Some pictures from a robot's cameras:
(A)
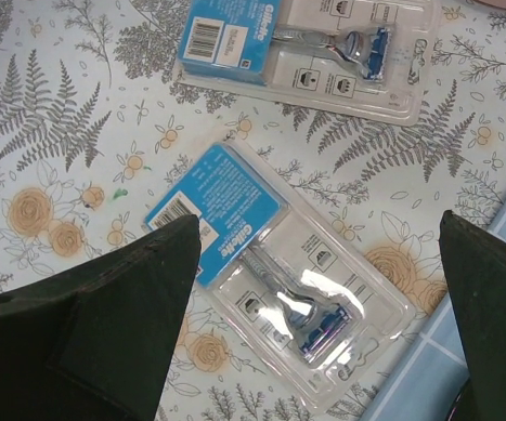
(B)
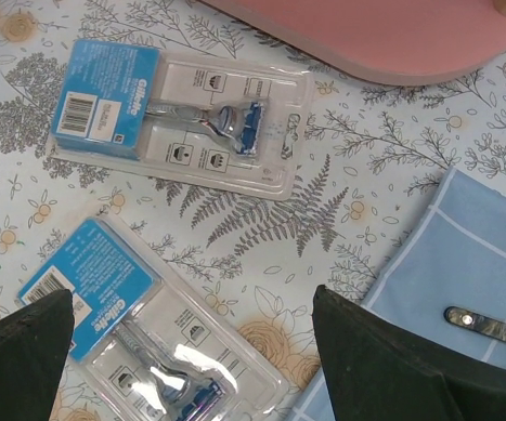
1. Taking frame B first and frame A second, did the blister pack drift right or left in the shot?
right
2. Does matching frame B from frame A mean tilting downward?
no
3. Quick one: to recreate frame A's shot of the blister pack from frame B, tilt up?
no
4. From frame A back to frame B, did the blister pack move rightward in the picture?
no
